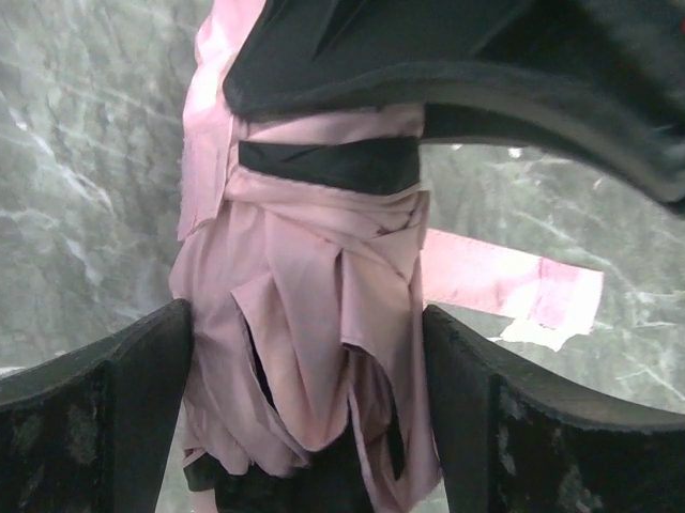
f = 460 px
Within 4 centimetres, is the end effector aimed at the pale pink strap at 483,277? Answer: No.
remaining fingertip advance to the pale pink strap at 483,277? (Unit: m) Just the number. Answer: 0.041
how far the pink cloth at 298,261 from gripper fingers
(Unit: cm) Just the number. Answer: 3.8
